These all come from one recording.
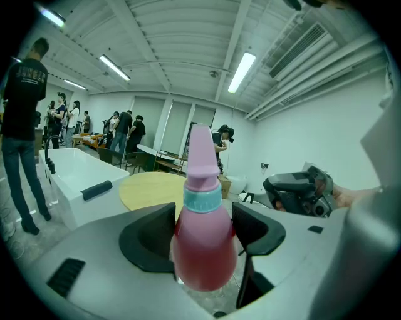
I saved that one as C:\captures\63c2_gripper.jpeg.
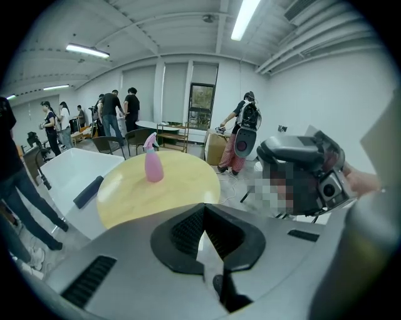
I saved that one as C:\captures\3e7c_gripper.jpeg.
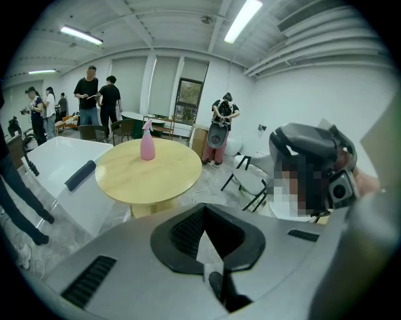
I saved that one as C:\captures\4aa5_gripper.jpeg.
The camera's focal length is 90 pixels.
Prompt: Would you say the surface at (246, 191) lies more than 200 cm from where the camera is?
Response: no

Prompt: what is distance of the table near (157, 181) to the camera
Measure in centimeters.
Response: 35

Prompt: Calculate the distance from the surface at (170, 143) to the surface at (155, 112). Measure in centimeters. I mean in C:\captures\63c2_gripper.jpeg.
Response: 127

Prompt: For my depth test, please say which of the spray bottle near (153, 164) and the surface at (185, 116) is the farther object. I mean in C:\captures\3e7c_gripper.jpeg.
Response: surface at (185, 116)

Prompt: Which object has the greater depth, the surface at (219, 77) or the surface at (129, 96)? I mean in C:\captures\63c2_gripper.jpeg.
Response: surface at (129, 96)

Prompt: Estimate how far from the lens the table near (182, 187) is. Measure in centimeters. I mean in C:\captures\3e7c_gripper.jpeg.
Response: 38

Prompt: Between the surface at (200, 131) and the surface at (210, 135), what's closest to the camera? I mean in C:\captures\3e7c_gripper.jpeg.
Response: surface at (210, 135)

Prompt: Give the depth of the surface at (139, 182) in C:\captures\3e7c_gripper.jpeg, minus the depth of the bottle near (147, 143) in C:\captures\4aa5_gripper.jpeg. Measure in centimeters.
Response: -6

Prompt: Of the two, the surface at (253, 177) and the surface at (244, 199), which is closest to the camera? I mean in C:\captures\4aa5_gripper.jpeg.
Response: surface at (253, 177)

